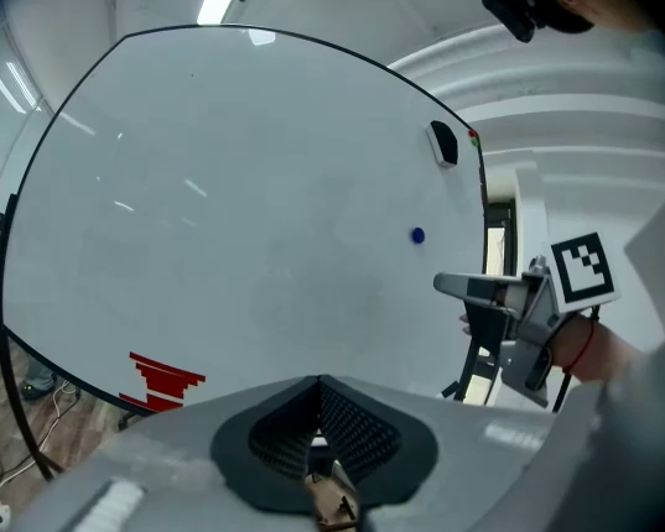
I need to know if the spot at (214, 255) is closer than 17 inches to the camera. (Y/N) Y
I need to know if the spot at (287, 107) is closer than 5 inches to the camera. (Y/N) N
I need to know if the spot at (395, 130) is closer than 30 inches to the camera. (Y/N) Y
